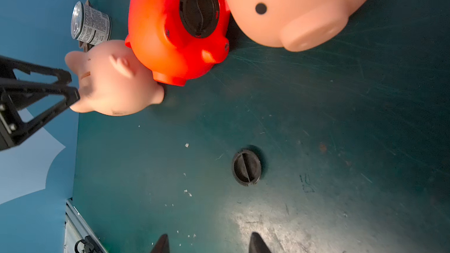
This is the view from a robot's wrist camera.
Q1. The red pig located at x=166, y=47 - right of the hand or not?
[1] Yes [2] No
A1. 2

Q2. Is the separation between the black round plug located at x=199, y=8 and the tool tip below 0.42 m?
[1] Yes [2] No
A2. 1

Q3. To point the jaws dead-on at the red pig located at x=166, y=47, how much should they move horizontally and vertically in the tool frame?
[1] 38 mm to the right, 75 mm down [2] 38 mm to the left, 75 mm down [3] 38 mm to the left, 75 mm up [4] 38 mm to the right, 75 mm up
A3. 3

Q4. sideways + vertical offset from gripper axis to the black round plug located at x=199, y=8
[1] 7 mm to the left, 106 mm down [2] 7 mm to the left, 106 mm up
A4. 2

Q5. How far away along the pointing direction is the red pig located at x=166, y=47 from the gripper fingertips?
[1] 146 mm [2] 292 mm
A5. 1

